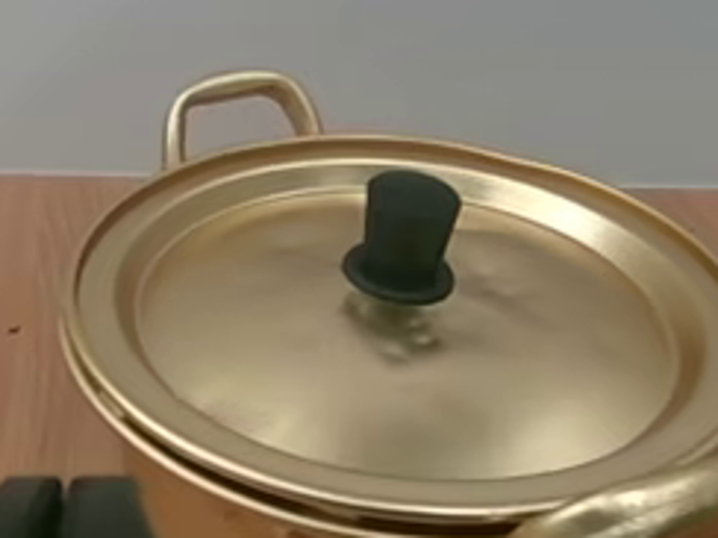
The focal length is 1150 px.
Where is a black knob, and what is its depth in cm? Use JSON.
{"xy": [401, 230], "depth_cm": 27.2}
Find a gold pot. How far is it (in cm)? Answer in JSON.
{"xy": [410, 439], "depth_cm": 24.2}
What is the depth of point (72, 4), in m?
0.458
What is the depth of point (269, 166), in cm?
34.9
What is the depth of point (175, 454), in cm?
24.2
